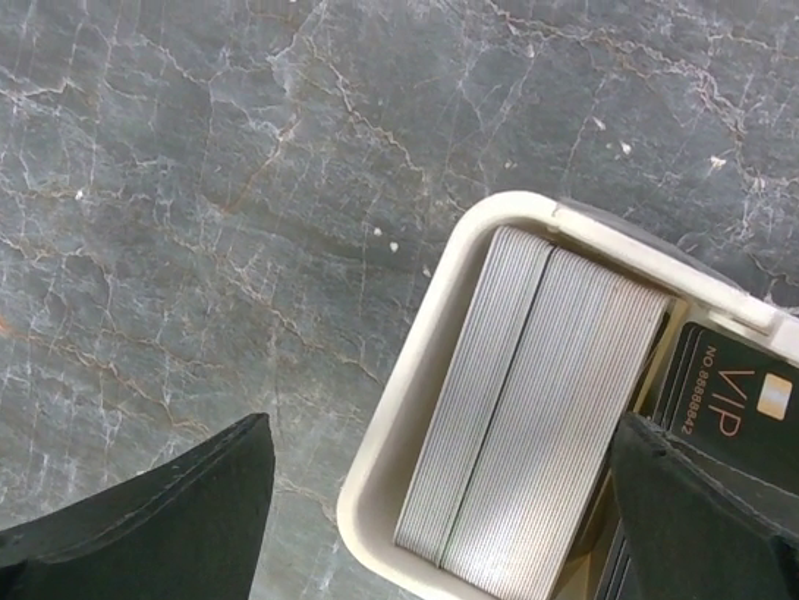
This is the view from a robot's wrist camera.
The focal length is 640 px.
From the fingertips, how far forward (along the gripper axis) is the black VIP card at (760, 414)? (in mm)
~6 mm
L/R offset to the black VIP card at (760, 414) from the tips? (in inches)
3.1 in right
